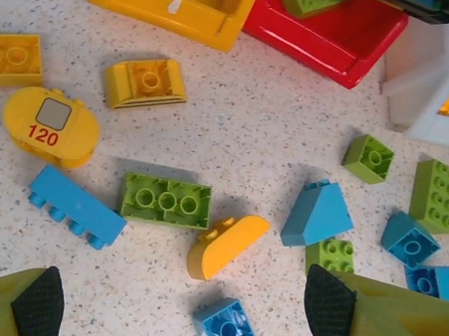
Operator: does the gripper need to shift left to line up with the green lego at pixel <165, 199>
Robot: yes
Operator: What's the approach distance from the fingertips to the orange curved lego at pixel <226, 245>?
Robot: approximately 14.1 cm
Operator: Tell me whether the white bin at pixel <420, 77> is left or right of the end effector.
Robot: right
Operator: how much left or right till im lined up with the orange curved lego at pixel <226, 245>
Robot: right 2.8 cm
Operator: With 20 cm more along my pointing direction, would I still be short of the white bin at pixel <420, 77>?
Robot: yes
